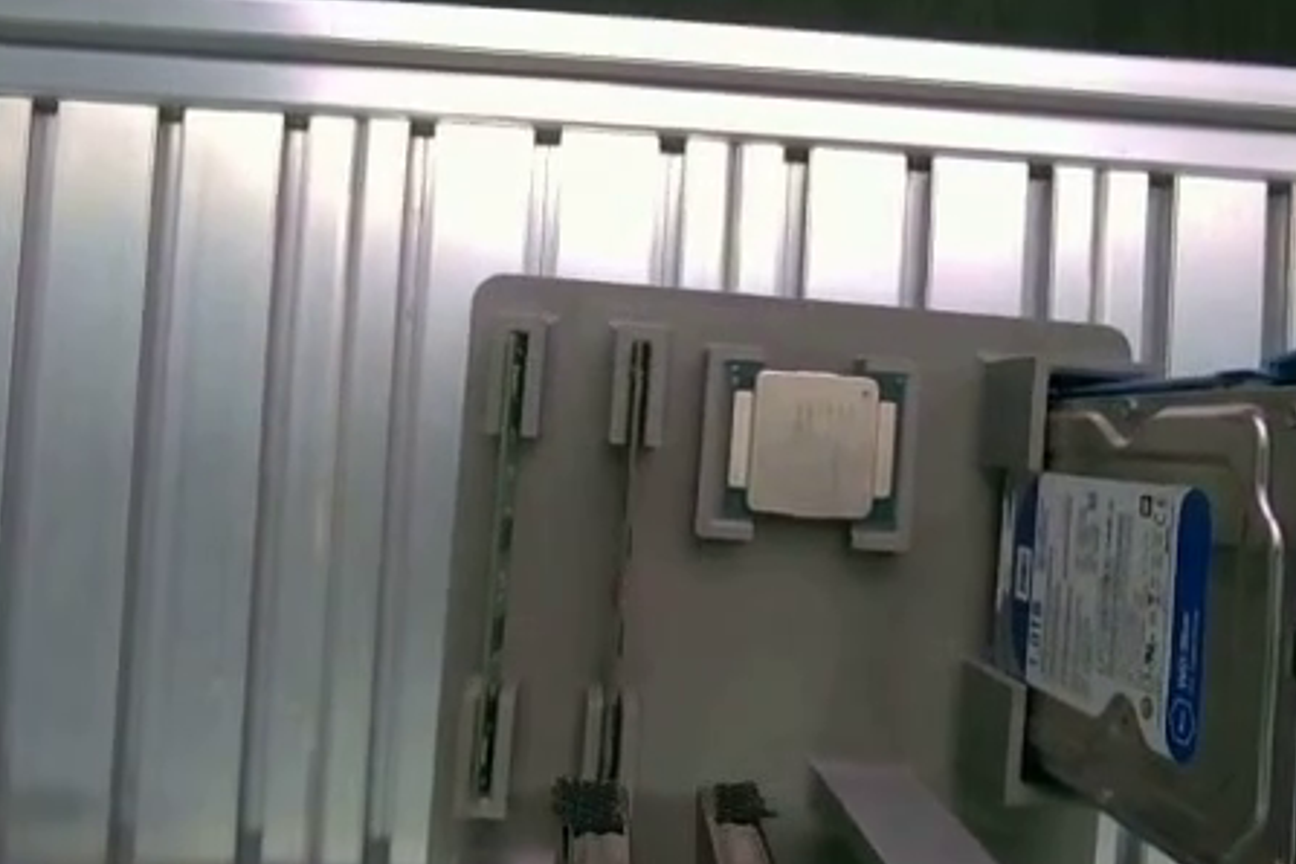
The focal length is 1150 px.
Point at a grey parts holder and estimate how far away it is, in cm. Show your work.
Location: (778, 642)
Opposite edges: (451, 590), (986, 635)
Size in the image = √((986 − 451)² + (635 − 590)²) = 537 px
True size ≈ 16.6 cm
Distance from the camera = focal length × true size ÷ size in the image = 1150 × 16.6 ÷ 537 = 35.5 cm
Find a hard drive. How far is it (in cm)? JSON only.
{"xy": [1210, 662], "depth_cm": 23.3}
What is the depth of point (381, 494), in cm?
35.7
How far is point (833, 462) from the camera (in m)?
0.34
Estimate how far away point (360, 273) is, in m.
0.36
